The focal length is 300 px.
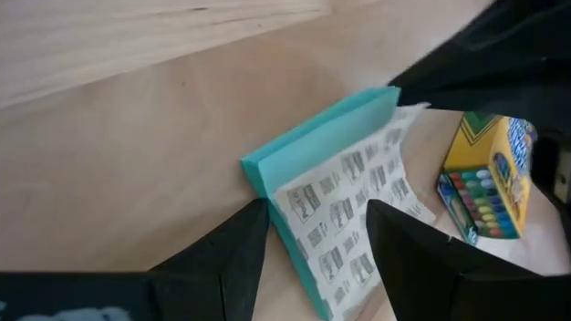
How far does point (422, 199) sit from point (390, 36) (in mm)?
97

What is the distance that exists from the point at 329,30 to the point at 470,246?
106mm

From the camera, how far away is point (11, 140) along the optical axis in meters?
0.07

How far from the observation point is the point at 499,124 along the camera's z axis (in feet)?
0.62

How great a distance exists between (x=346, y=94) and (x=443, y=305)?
0.329 ft

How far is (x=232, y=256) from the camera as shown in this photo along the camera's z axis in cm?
6.5

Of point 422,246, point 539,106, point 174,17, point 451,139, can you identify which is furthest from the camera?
point 451,139

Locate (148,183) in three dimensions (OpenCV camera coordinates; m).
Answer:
(-0.040, 0.007, 0.087)

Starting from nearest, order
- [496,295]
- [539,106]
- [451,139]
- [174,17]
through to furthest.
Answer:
[496,295] < [174,17] < [539,106] < [451,139]

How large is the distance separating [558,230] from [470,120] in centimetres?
29.3

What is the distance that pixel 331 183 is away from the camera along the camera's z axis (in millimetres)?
132

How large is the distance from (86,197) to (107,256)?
0.67 inches

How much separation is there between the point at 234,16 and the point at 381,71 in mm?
88

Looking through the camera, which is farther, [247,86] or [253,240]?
[247,86]

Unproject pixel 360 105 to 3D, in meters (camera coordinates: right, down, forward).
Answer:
(0.034, -0.025, 0.135)

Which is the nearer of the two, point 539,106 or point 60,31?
point 60,31

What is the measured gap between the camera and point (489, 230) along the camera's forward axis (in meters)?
0.20

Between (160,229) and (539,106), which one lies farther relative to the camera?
(539,106)

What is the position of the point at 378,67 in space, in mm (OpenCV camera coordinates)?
(49, -49, 156)

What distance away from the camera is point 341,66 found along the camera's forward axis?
139mm

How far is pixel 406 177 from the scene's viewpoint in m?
0.17

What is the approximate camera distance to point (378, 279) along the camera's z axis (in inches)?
5.78

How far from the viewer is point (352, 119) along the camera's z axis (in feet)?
0.44
